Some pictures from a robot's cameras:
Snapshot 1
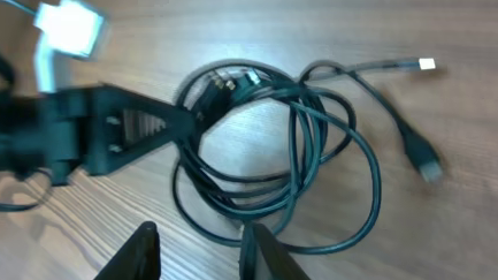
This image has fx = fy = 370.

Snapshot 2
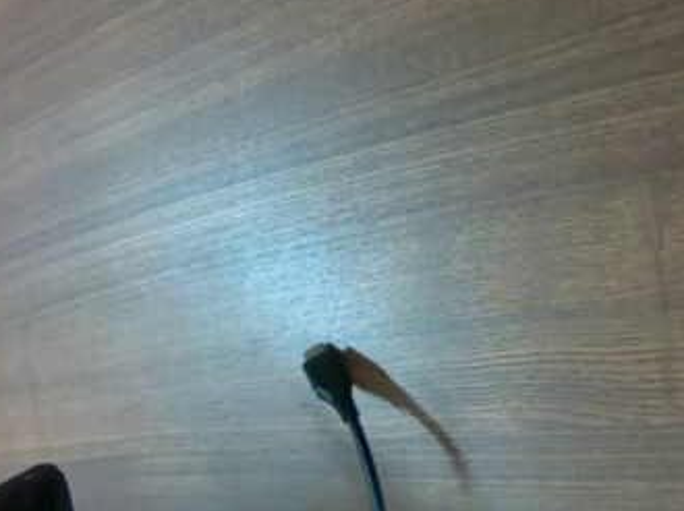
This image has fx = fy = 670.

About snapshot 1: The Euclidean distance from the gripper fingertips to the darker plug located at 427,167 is 11 inches.
